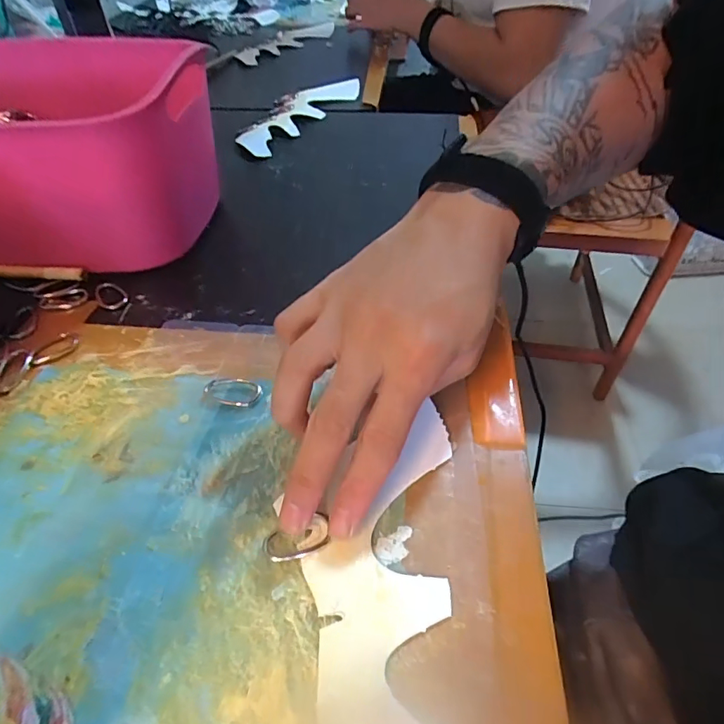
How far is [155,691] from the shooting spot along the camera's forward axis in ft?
0.631

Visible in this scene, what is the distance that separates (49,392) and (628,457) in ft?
3.917

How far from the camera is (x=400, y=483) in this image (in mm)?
253

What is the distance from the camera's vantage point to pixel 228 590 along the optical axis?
217 millimetres

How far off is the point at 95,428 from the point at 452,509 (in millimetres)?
205

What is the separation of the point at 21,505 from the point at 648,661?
39.9 cm

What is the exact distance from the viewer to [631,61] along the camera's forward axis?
0.279 meters

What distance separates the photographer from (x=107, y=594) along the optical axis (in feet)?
0.716

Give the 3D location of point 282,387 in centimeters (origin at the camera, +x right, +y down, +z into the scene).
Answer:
(-3.7, 1.2, 22.6)

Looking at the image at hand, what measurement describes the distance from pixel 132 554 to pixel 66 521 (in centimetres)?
4.3

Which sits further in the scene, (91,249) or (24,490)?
(91,249)

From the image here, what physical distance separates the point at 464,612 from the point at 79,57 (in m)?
0.527

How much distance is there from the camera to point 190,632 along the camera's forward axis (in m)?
0.206

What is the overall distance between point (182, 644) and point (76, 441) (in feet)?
0.439

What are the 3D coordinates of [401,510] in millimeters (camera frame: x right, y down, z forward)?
(19, 74, 243)

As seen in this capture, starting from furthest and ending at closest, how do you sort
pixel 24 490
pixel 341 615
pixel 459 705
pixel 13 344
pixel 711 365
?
pixel 711 365, pixel 13 344, pixel 24 490, pixel 341 615, pixel 459 705

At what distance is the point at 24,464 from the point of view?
26.6 centimetres

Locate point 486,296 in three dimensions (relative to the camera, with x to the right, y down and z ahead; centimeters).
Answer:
(6.0, -3.1, 23.6)

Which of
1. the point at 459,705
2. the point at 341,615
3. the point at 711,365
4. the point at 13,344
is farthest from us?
the point at 711,365

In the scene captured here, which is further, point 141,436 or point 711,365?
point 711,365

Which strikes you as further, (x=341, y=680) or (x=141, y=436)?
(x=141, y=436)

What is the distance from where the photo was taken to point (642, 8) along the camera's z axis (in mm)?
284

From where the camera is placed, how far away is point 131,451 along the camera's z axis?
0.883 feet
